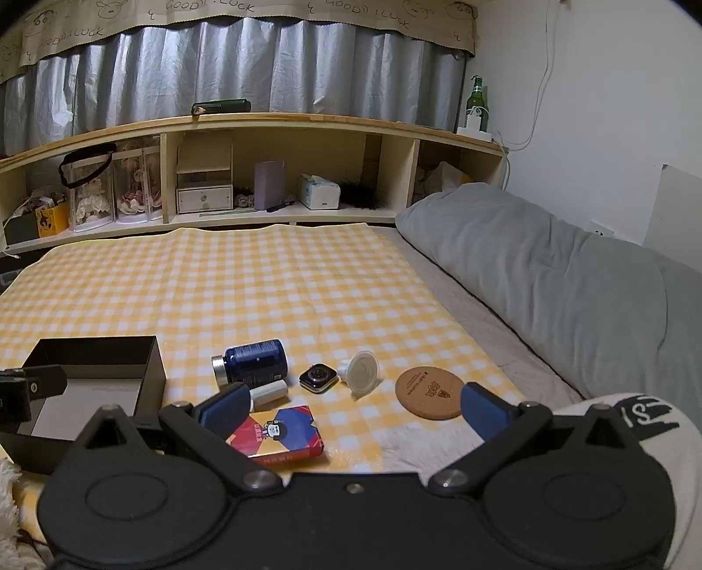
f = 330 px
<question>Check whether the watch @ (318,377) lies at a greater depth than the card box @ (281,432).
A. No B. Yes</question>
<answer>B</answer>
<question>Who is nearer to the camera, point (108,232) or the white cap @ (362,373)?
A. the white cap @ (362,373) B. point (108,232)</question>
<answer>A</answer>
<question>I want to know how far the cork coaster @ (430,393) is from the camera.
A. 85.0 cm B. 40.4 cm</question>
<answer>B</answer>
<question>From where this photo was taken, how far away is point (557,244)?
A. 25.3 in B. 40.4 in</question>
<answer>A</answer>
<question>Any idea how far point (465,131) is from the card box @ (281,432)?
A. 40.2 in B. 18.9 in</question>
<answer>A</answer>
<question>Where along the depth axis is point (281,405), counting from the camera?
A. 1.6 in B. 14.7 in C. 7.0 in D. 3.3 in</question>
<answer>B</answer>
